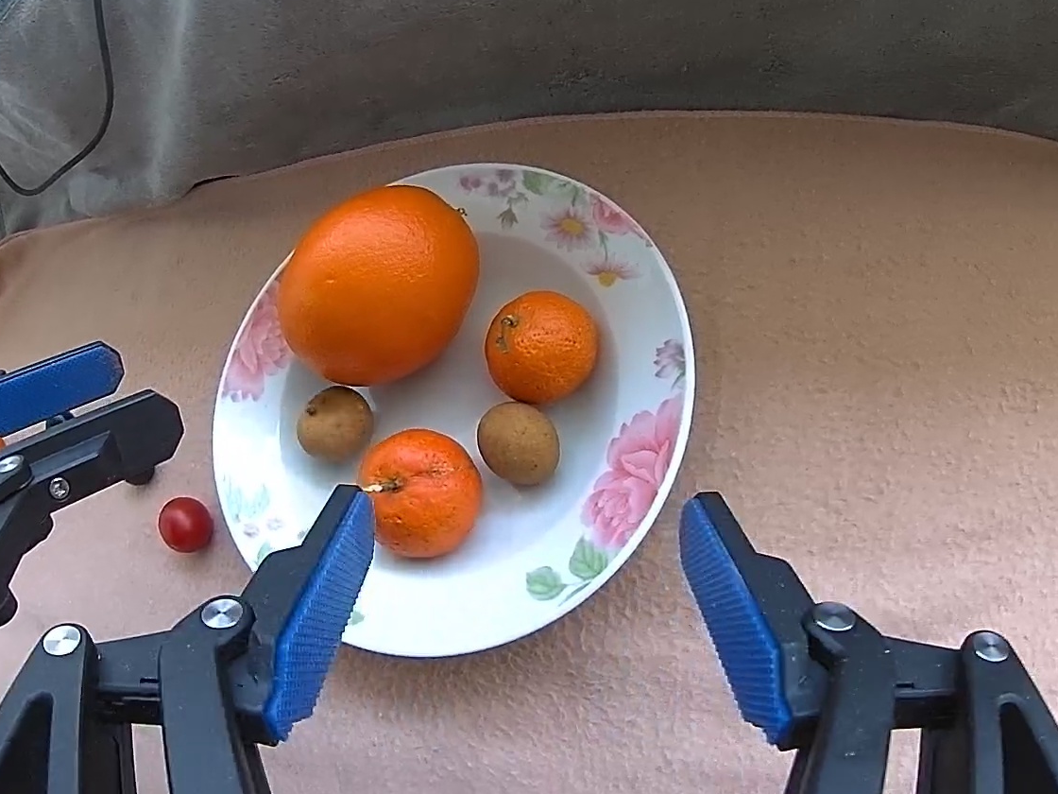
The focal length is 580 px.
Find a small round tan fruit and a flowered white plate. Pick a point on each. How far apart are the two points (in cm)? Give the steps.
Small round tan fruit: pixel (516, 438), depth ≈ 17.9 cm
Flowered white plate: pixel (542, 548), depth ≈ 16.8 cm
Gap in the image plane ≈ 3.3 cm
Depth gap = 17.9 − 16.8 = 1.1 cm
Straight-line distance = √(gap in the image plane² + depth gap²) = √(3.3² + 1.1²) = 3.5 cm
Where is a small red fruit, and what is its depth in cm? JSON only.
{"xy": [185, 523], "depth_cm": 21.1}
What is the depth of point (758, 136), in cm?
22.1
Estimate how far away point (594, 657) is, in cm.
16.5
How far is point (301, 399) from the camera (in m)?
0.22
